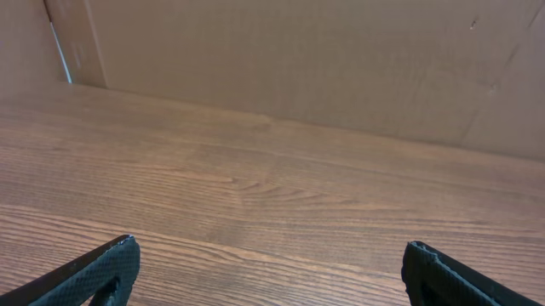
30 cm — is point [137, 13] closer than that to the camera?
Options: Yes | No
No
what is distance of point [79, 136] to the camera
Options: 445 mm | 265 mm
445 mm
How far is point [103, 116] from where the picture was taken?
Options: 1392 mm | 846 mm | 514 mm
514 mm
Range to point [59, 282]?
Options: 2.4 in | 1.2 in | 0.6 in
2.4 in
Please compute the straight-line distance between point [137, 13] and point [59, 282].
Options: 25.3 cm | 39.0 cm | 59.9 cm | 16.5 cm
59.9 cm
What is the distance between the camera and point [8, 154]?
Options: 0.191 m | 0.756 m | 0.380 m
0.380 m
